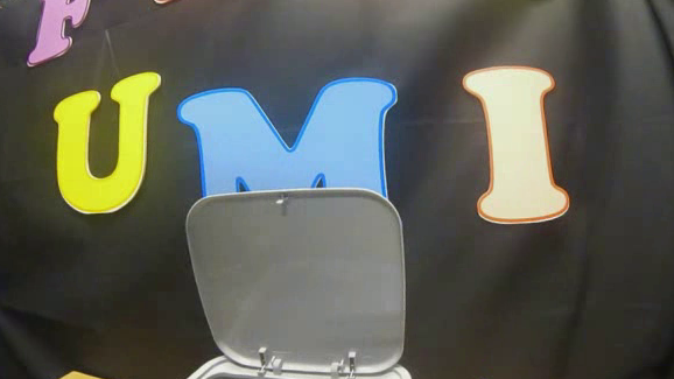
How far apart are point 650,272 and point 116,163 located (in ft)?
4.071

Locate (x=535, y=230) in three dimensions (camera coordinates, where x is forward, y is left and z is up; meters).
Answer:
(0.653, -0.384, -0.082)

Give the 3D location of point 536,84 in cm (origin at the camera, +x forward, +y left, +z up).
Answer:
(64.2, -38.3, 24.8)

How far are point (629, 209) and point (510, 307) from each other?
1.203 ft

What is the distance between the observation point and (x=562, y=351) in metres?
0.649

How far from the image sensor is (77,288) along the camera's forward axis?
730mm

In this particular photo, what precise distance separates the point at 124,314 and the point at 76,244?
221mm

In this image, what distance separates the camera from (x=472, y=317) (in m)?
0.663

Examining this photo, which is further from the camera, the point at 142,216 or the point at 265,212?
the point at 142,216

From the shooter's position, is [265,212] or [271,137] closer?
[265,212]

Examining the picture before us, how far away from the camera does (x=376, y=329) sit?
1.161 feet

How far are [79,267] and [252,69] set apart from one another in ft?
2.112

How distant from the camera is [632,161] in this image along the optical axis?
63.3 cm

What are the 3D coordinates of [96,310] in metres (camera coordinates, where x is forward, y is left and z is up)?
(0.729, 0.595, -0.304)

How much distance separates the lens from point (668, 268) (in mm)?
607

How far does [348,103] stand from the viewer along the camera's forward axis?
0.663 metres

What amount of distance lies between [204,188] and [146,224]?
0.173 meters

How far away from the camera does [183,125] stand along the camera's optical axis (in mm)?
709

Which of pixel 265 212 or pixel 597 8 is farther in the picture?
pixel 597 8

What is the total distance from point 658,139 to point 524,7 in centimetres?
45.7

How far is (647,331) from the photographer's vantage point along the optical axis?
60.3cm
